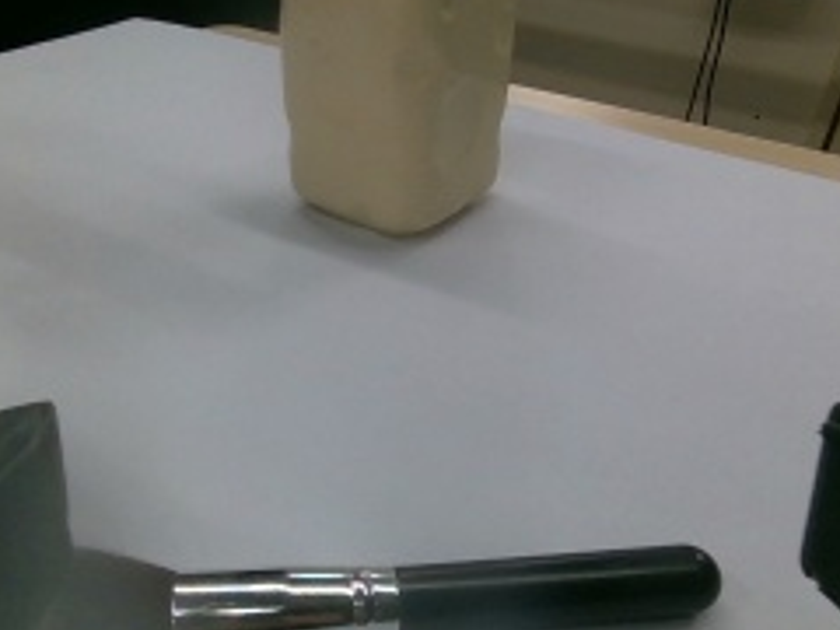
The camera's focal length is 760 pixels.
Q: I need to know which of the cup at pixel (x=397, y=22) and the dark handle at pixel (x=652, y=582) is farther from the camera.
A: Farther: the cup
